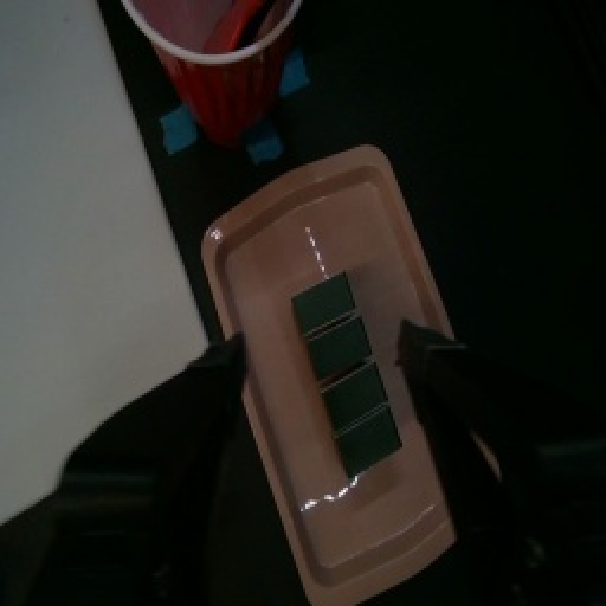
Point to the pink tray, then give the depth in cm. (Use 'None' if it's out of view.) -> (256, 266), 27.7 centimeters
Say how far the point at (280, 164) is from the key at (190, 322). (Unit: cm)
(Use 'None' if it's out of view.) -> None
